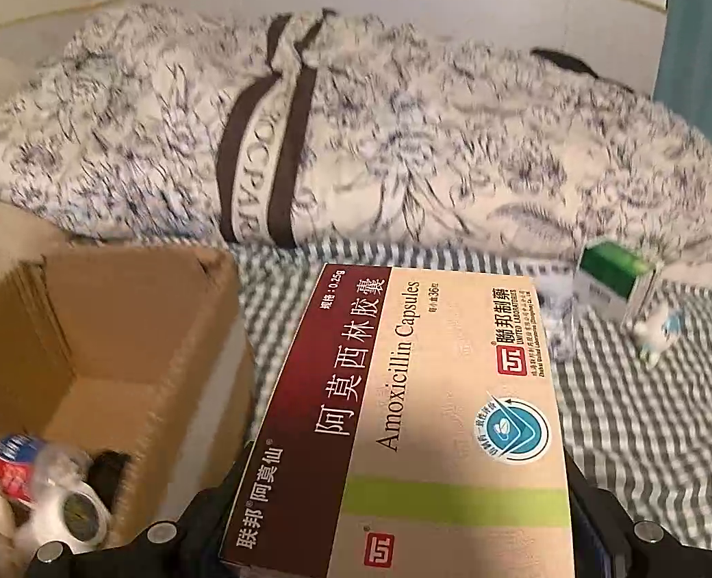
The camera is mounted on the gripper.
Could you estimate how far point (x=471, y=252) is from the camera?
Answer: 21.8 inches.
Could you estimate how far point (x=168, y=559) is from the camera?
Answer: 2.4 inches.
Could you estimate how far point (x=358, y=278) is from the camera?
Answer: 5.1 inches.
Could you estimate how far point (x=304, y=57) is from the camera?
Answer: 28.8 inches.
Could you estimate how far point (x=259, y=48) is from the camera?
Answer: 29.8 inches.
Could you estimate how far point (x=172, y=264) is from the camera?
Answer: 11.8 inches.
